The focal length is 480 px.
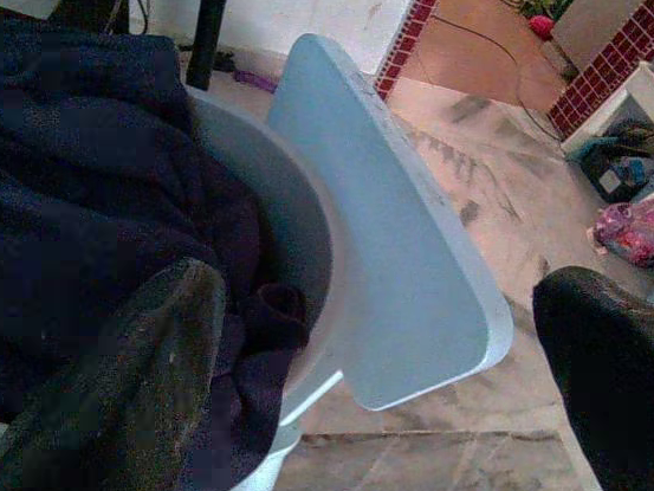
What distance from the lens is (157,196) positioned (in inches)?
15.57

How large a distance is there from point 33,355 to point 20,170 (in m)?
0.130

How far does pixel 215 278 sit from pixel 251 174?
1.306 feet

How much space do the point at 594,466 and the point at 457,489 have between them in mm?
1024

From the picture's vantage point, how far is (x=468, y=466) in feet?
3.280

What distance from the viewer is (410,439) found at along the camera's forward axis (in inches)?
39.12

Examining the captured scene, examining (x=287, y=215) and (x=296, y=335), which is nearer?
(x=296, y=335)

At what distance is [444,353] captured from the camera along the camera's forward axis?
379mm

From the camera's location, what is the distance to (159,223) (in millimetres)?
384

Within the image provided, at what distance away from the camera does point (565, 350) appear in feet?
0.287

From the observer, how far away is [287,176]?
46.3 cm

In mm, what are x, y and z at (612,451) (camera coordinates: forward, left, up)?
(73, -46, -33)

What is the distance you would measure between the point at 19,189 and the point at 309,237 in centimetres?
22.4

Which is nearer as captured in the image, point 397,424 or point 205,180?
point 205,180

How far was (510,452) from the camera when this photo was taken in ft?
3.446

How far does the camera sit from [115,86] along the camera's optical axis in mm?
405

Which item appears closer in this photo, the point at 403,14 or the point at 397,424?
the point at 397,424

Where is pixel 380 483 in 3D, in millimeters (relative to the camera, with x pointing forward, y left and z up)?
(919, -105, -467)

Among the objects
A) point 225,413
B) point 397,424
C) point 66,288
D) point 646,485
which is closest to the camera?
point 646,485

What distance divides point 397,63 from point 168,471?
1.644m

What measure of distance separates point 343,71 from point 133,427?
0.455 m

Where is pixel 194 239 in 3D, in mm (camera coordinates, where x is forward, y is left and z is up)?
(391, 107, 5)

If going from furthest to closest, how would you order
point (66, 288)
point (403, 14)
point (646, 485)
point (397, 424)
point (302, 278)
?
1. point (403, 14)
2. point (397, 424)
3. point (302, 278)
4. point (66, 288)
5. point (646, 485)
